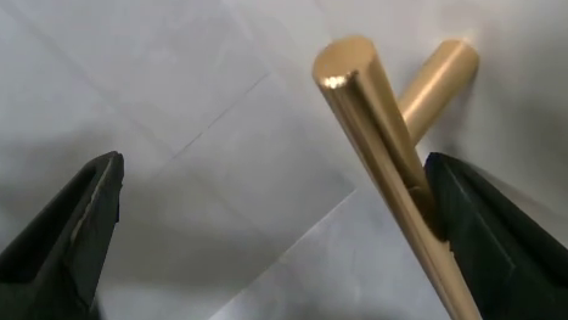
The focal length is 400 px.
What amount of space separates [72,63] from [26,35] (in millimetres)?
57

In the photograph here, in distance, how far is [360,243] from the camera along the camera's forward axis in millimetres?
831

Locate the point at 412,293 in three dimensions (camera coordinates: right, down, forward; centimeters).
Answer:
(23.1, 24.3, 73.2)

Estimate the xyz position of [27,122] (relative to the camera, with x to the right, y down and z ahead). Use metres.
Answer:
(-0.333, -0.049, 0.486)

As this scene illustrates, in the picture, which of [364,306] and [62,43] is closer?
[62,43]

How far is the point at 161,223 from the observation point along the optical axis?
0.680m

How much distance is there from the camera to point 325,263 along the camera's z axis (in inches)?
33.35

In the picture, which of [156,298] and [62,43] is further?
[156,298]

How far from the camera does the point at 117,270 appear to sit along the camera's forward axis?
0.701 m

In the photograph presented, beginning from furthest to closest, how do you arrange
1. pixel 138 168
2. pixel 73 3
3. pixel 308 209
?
1. pixel 308 209
2. pixel 138 168
3. pixel 73 3

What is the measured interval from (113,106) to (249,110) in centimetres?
20.7

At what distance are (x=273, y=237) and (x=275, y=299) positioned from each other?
6.05 inches

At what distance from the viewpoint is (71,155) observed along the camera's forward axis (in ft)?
1.770

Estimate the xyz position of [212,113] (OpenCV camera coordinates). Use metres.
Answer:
(-0.110, -0.070, 0.602)

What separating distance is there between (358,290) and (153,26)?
602 mm

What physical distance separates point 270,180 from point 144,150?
0.243 m

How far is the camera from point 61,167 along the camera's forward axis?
0.542 m

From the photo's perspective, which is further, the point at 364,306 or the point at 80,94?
the point at 364,306

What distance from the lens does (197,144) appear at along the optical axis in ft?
2.026

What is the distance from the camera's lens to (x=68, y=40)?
459mm

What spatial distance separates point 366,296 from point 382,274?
0.171 ft

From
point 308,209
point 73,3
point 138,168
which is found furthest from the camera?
point 308,209

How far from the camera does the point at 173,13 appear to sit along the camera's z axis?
1.657 feet
